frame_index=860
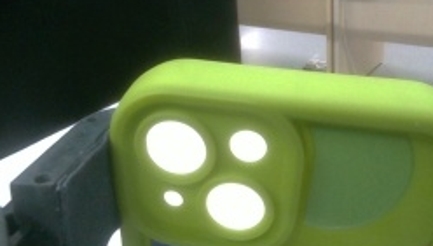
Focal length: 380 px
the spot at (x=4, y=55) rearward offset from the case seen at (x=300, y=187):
95.8 cm.
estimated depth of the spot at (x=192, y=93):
7.7 cm.
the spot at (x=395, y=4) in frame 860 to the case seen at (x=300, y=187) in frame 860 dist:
164.4 cm.
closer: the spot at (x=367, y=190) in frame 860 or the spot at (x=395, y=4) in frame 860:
The spot at (x=367, y=190) in frame 860.
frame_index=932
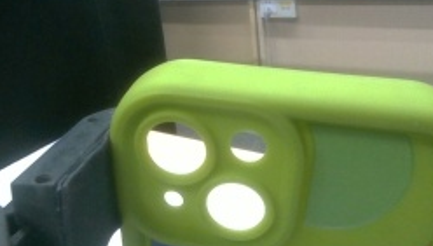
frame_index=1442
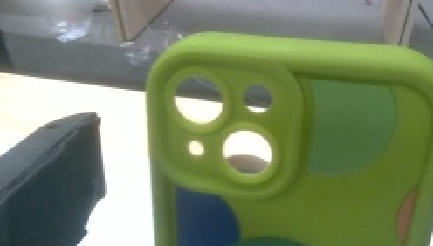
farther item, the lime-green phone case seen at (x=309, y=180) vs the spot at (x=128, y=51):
The spot at (x=128, y=51).
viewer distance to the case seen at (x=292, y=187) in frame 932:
7.9 cm.
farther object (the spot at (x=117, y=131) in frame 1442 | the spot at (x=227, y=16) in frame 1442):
The spot at (x=227, y=16) in frame 1442.
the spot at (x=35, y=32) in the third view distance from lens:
186.7 cm.
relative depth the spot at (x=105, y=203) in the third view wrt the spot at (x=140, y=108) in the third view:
-10.2 cm.
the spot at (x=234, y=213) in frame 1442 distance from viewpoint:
10.8 cm.
